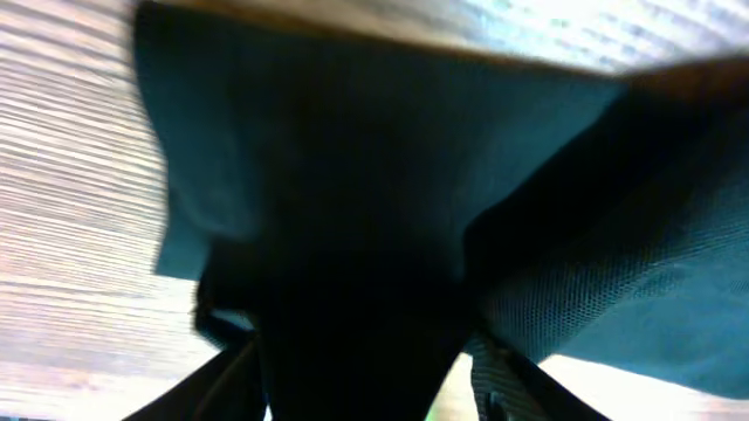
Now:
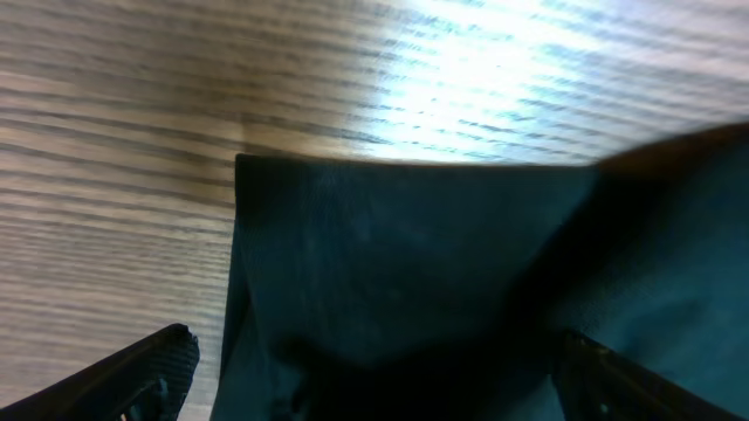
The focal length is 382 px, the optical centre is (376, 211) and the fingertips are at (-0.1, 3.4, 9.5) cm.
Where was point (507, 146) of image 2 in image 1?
[517, 31]
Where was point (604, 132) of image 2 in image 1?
[652, 33]
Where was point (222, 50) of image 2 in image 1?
out of view
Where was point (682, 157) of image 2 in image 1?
[737, 84]
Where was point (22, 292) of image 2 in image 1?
out of view
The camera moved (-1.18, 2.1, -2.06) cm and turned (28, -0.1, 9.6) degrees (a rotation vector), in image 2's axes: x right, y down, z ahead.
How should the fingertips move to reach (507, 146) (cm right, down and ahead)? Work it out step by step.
Same point in image 1: (517, 31)
Lens distortion: small
With the camera's turn undone = (517, 31) rotated by (-28, 0.1, -9.6) degrees = (489, 210)
Disparity in y = 210 - 146 = 64 px
Pixels from centre = 210 - 211 = -1 px
Depth = (focal length * move down - pixels from centre * move ahead) / disparity = (382 * 2.1 - (-1) * (-2.06)) / 64 = (802.2 - 2.06) / 64 = 800.14 / 64 = 12.5 cm
Right of the camera = (x - centre x) * depth / focal length = (507 - 376) * 12.5 / 382 = 4.3 cm
Down from the camera = (y - centre y) * depth / focal length = (146 - 211) * 12.5 / 382 = -2.1 cm
From the fingertips = (right, down, depth) - fingertips = (4.3, -2.1, 12.5) - (-0.1, 3.4, 9.5) = (4.4, -5.5, 3.0) cm
Between the fingers? no
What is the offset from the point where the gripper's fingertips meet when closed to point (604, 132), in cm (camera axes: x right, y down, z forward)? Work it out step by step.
Same point in image 1: (652, 33)
Lens distortion: small
With the camera's turn undone = (652, 33) rotated by (-28, 0.1, -9.6) degrees = (606, 193)
Disparity in y = 193 - 132 = 61 px
Pixels from centre = 193 - 211 = -18 px
Depth = (focal length * move down - pixels from centre * move ahead) / disparity = (382 * 2.1 - (-18) * (-2.06)) / 61 = (802.2 - 37.08) / 61 = 765.12 / 61 = 12.5 cm
Right of the camera = (x - centre x) * depth / focal length = (604 - 376) * 12.5 / 382 = 7.5 cm
Down from the camera = (y - centre y) * depth / focal length = (132 - 211) * 12.5 / 382 = -2.6 cm
From the fingertips = (right, down, depth) - fingertips = (7.5, -2.6, 12.5) - (-0.1, 3.4, 9.5) = (7.6, -6.0, 3.0) cm
Between the fingers? no
